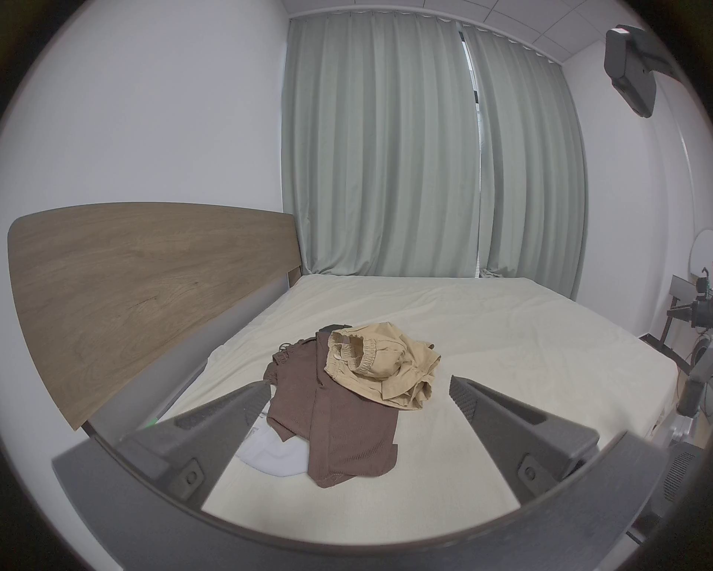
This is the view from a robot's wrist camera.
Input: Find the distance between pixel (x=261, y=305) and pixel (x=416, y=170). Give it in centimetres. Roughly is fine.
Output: 135 cm.
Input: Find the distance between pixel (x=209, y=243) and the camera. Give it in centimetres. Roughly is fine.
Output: 56 cm.
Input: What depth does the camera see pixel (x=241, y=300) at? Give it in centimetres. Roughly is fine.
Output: 73 cm.
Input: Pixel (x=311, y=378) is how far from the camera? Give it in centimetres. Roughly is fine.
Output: 38 cm.
